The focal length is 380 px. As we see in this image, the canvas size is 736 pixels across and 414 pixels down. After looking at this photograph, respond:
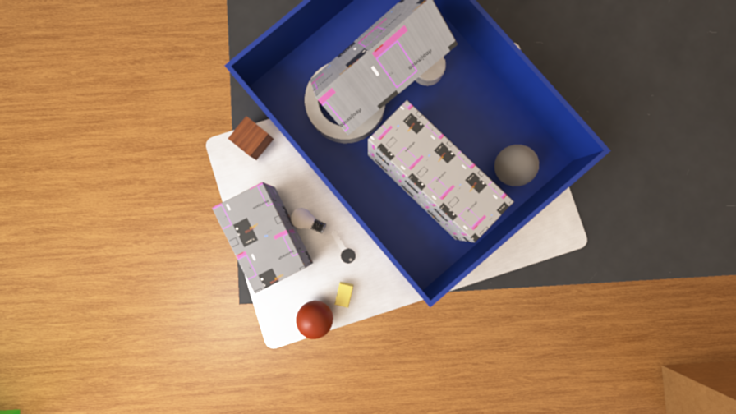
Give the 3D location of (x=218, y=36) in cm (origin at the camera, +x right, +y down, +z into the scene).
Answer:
(-57.4, -65.3, 143.9)

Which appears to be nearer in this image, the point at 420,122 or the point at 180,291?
the point at 420,122

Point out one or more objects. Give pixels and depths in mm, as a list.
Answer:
- block (250, 138): 517 mm
- ball (314, 319): 486 mm
- key (345, 250): 537 mm

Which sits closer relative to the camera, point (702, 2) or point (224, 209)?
point (224, 209)

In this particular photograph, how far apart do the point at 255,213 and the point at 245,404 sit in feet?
3.86

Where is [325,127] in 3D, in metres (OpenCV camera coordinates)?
(-0.059, -0.110, 0.522)

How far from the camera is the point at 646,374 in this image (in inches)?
53.85

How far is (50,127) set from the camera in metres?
1.42

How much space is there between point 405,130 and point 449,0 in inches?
8.58

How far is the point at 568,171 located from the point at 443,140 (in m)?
0.20

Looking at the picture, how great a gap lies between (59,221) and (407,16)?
1577mm

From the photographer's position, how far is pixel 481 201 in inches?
17.31

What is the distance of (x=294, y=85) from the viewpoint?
0.55m

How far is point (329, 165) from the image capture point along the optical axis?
1.784ft

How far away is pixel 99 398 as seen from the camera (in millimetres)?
1368

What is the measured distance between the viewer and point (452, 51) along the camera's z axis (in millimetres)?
552

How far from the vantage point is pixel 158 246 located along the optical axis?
1.40 meters
